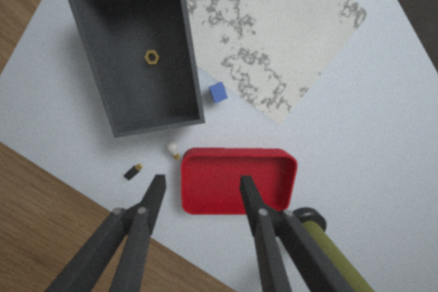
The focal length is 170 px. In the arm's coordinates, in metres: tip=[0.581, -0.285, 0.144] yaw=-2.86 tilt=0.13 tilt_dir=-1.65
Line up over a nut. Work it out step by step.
Nut: pixel (148, 55)
Where the gripper would land: (199, 128)
Error right in the picture ≈ -0.081 m
Error up in the picture ≈ 0.120 m
Picture right, in the arm's axes = (cos(yaw), sin(yaw)) = (cos(-2.86), sin(-2.86)) = (-0.961, -0.278)
Picture up, in the arm's axes = (-sin(yaw), cos(yaw)) = (0.278, -0.961)
Move = error right * picture right + error up * picture up = -0.081 * (-0.961, -0.278) + 0.120 * (0.278, -0.961) = (0.111, -0.093) m
New position = tip + move = (0.581, -0.285) + (0.111, -0.093) = (0.692, -0.378) m
Distance to move = sqrt(0.111^2 + (-0.093)^2) = 0.145 m
Lined up to begin with (within 0.02 m)? 0.145 >= 0.02, so no
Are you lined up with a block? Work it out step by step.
Block: pixel (217, 92)
Where the gripper would land: (199, 128)
Error right in the picture ≈ 0.031 m
Error up in the picture ≈ 0.066 m
Picture right, in the arm's axes = (cos(yaw), sin(yaw)) = (cos(-2.86), sin(-2.86)) = (-0.961, -0.278)
Picture up, in the arm's axes = (-sin(yaw), cos(yaw)) = (0.278, -0.961)
Move = error right * picture right + error up * picture up = 0.031 * (-0.961, -0.278) + 0.066 * (0.278, -0.961) = (-0.011, -0.072) m
New position = tip + move = (0.581, -0.285) + (-0.011, -0.072) = (0.570, -0.357) m
Distance to move = sqrt((-0.011)^2 + (-0.072)^2) = 0.073 m
Lined up (within 0.02 m)? 0.073 >= 0.02, so no
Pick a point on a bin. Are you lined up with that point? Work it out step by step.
Bin: pixel (124, 36)
Where the gripper would land: (199, 128)
Error right in the picture ≈ -0.118 m
Error up in the picture ≈ 0.148 m
Picture right, in the arm's axes = (cos(yaw), sin(yaw)) = (cos(-2.86), sin(-2.86)) = (-0.961, -0.278)
Picture up, in the arm's axes = (-sin(yaw), cos(yaw)) = (0.278, -0.961)
Move = error right * picture right + error up * picture up = -0.118 * (-0.961, -0.278) + 0.148 * (0.278, -0.961) = (0.155, -0.109) m
New position = tip + move = (0.581, -0.285) + (0.155, -0.109) = (0.736, -0.394) m
Distance to move = sqrt(0.155^2 + (-0.109)^2) = 0.189 m
Lined up (within 0.02 m)? 0.189 >= 0.02, so no
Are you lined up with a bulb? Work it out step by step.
Bulb: pixel (172, 149)
Where the gripper would land: (199, 128)
Error right in the picture ≈ -0.047 m
Error up in the picture ≈ -0.033 m
Picture right, in the arm's axes = (cos(yaw), sin(yaw)) = (cos(-2.86), sin(-2.86)) = (-0.961, -0.278)
Picture up, in the arm's axes = (-sin(yaw), cos(yaw)) = (0.278, -0.961)
Move = error right * picture right + error up * picture up = -0.047 * (-0.961, -0.278) + (-0.033) * (0.278, -0.961) = (0.036, 0.045) m
New position = tip + move = (0.581, -0.285) + (0.036, 0.045) = (0.617, -0.240) m
Distance to move = sqrt(0.036^2 + 0.045^2) = 0.058 m
Lined up (within 0.02 m)? 0.058 >= 0.02, so no
